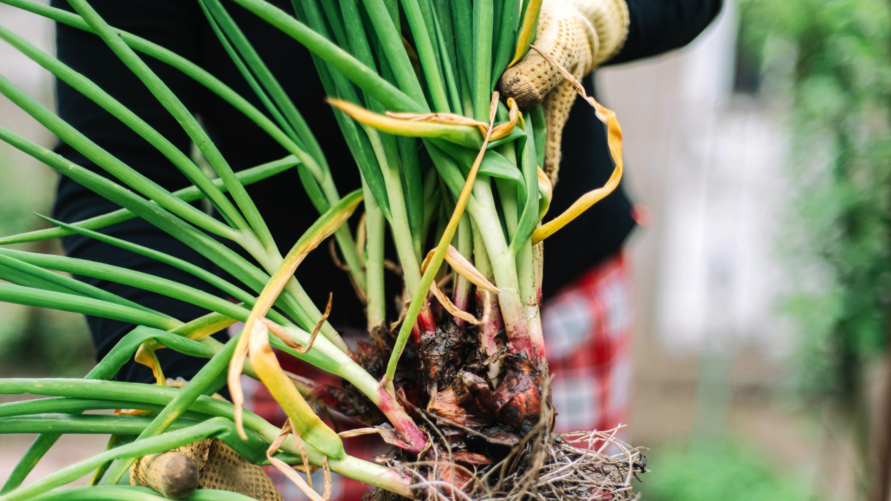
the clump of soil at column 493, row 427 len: 0.219m
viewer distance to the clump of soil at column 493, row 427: 0.469m
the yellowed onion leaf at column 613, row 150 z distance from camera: 0.476m
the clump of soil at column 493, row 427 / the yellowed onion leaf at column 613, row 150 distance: 0.216m
